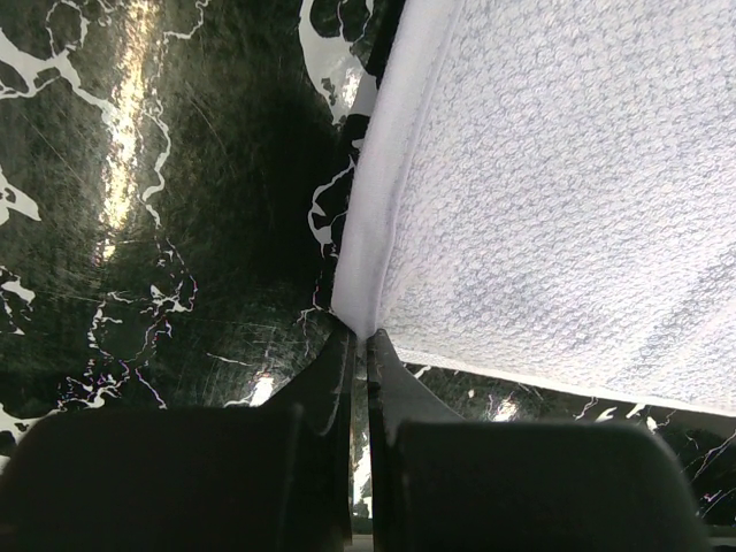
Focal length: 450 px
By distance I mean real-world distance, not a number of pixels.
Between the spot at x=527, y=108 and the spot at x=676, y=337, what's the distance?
Close to 0.122 m.

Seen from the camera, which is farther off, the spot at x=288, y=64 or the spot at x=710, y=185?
I think the spot at x=710, y=185.

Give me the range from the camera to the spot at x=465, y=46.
0.116 m.

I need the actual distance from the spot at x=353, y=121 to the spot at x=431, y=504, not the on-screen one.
Somewhere around 0.107 m.

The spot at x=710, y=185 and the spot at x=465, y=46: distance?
They're about 0.100 m apart.

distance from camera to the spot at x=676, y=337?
Depth: 0.181 m.

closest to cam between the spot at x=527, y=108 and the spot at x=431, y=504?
The spot at x=431, y=504 is closer.

